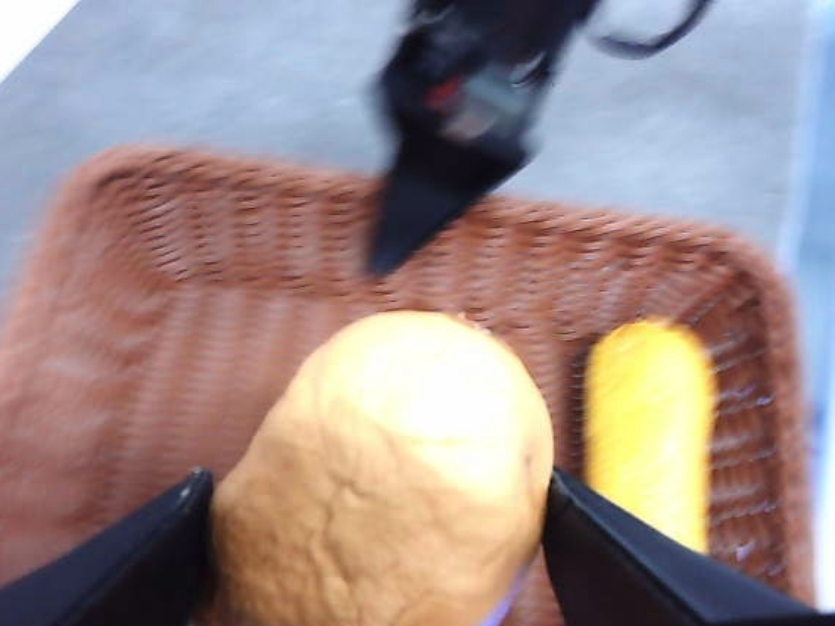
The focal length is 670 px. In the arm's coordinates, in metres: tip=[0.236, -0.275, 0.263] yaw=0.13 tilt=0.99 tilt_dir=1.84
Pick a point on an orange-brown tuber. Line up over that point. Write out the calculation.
Orange-brown tuber: at (386, 500)
Spot straight below the gripper: (374, 489)
Gap right in the image ≈ 0.006 m
Gap up in the image ≈ -0.012 m
Image right, in the arm's axes = (cos(yaw), sin(yaw)) = (cos(0.13), sin(0.13)) = (0.992, 0.130)
Image up, in the arm's axes = (-sin(yaw), cos(yaw)) = (-0.130, 0.992)
Move = gap right × image right + gap up × image up = 0.006 × (0.992, 0.130) + (-0.012) × (-0.130, 0.992) = (0.008, -0.011) m
Goal = tip + move = (0.236, -0.275) + (0.008, -0.011) = (0.244, -0.286) m
Distance to move = √(0.008² + (-0.011)²) = 0.014 m
Lined up before moving (within 0.02 m)? 0.014 < 0.02, so yes
